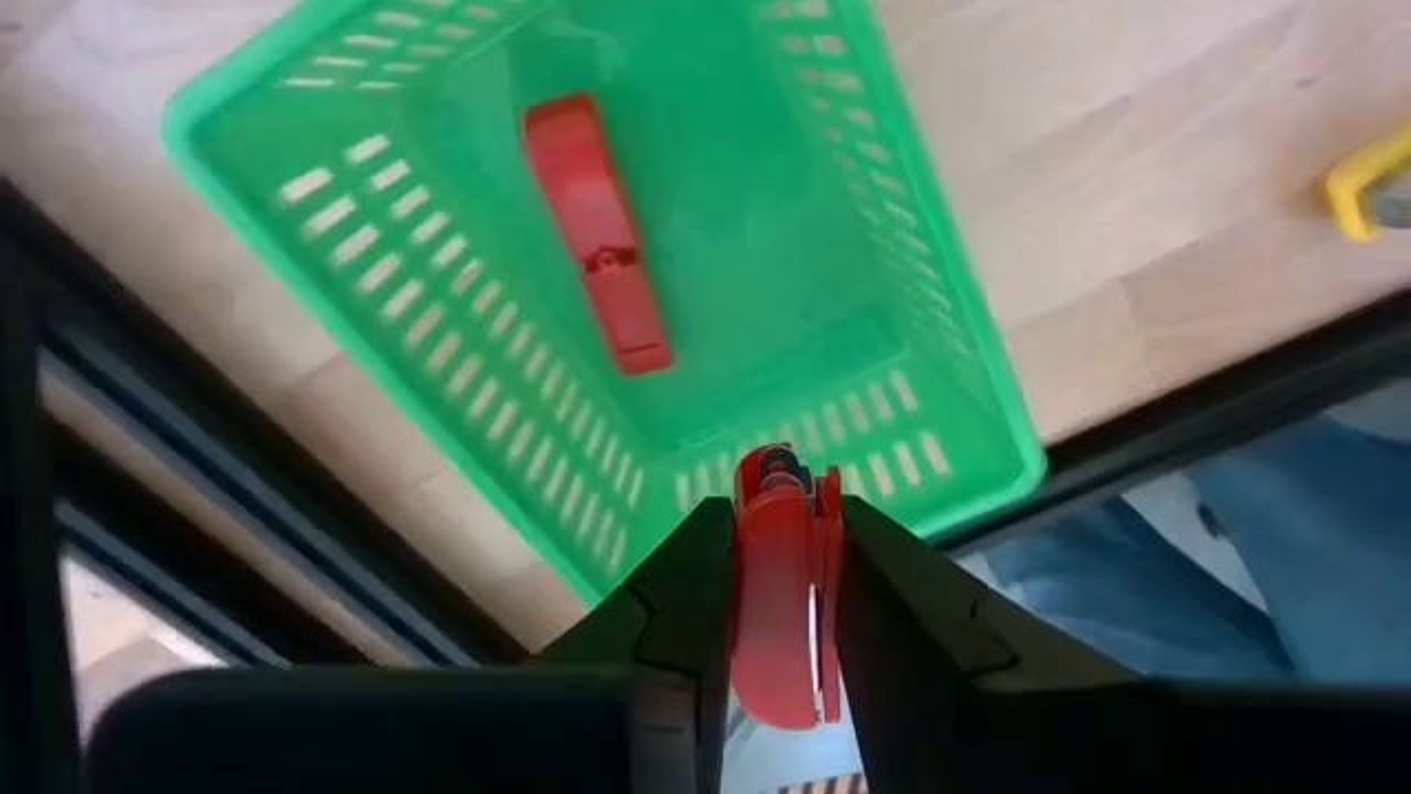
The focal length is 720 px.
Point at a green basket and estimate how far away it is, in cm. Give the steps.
Pixel: (345, 140)
Opposite edges: (367, 367), (923, 150)
Size in pixels = √((923 - 367)² + (367 - 150)²) = 597 px
True size ≈ 12.0 cm
Distance from the camera = focal length · true size / size in pixels = 720 · 12.0 / 597 = 14.5 cm
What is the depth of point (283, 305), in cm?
20.1
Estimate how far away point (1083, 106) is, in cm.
17.8
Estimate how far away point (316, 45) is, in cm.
11.6
